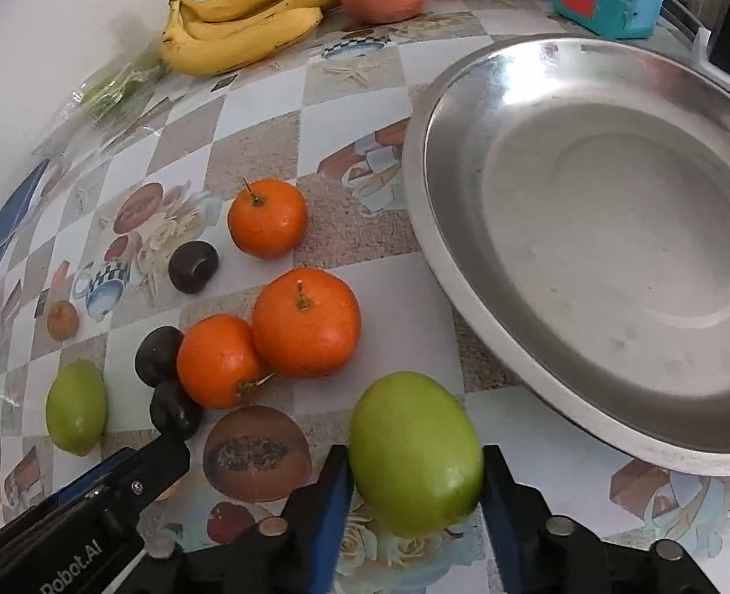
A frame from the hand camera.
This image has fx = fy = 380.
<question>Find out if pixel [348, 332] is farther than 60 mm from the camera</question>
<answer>Yes.</answer>
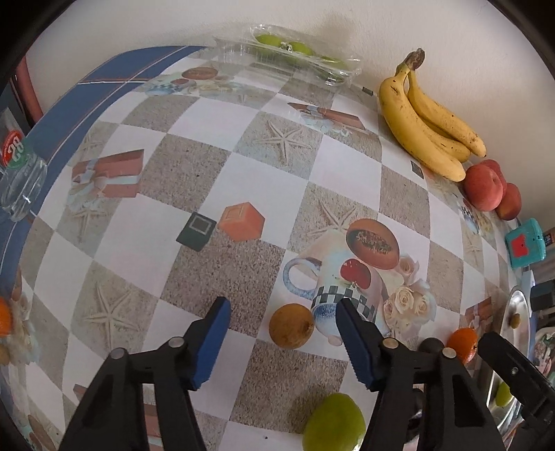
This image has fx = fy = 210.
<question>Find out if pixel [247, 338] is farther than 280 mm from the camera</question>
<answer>No.</answer>
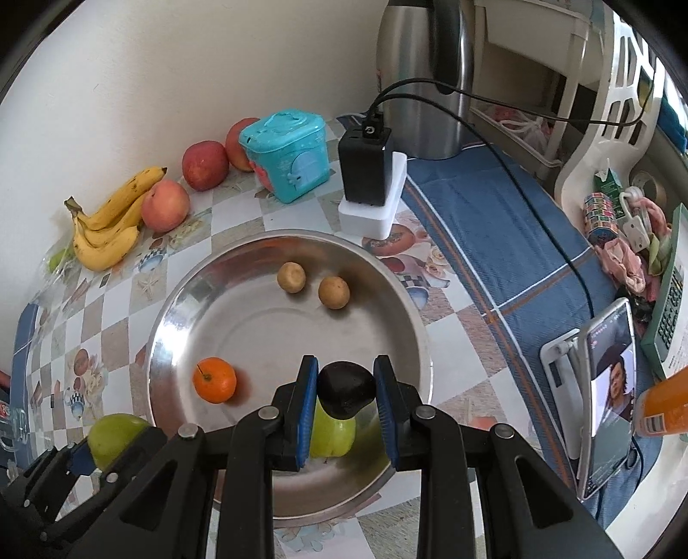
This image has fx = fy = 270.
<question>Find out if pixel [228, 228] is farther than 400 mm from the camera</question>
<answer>No.</answer>
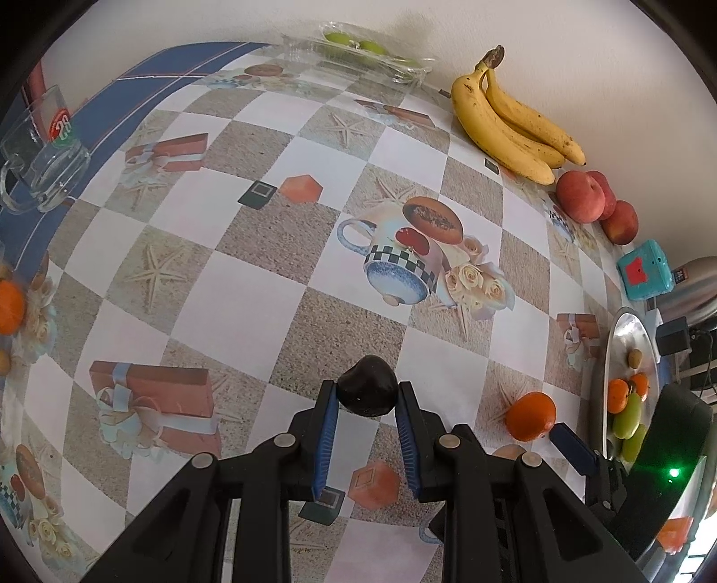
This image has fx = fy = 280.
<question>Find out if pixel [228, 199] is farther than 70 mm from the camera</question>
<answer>Yes.</answer>
